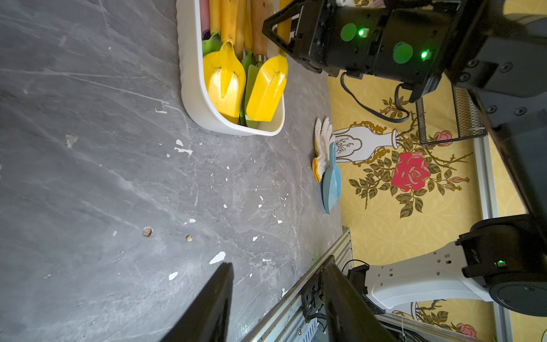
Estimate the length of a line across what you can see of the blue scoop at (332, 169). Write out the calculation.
Actual span: about 20.0 cm
Endpoints: (330, 209), (334, 142)
Span in pixels = sqrt((334 - 330)^2 + (209 - 142)^2) = 67 px
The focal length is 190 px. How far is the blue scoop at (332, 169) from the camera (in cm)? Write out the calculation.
Distance = focal length * actual span / span in pixels = 190 * 20.0 / 67 = 56.7 cm
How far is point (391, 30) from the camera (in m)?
0.168
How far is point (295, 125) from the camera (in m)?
0.494
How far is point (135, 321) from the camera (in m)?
0.190
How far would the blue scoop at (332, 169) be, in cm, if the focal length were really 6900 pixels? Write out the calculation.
Distance = focal length * actual span / span in pixels = 6900 * 20.0 / 67 = 2059.7 cm
